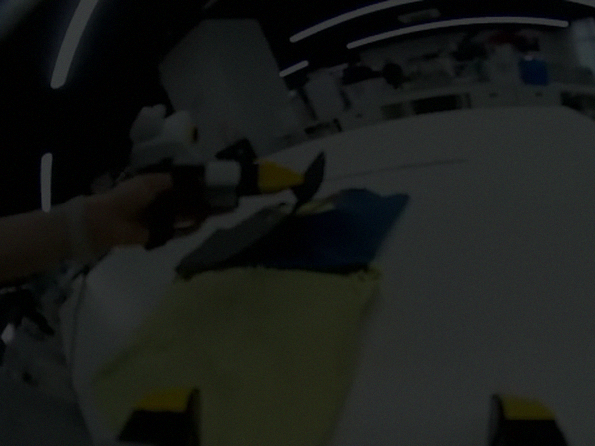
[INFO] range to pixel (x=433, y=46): 466.5 cm
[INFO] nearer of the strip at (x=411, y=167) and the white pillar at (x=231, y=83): the strip
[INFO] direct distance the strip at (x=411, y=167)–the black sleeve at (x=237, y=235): 31.8 cm
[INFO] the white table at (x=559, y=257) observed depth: 14.1 cm
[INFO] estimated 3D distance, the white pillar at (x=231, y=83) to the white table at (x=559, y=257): 310.3 cm
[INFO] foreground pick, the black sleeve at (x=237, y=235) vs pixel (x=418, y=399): pixel (x=418, y=399)
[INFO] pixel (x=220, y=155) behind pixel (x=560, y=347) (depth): 275.9 cm
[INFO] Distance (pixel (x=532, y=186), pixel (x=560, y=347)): 23.7 cm
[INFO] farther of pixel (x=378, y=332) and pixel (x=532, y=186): pixel (x=532, y=186)
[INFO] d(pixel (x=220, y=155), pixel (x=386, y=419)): 300.3 cm
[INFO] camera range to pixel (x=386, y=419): 11.3 cm
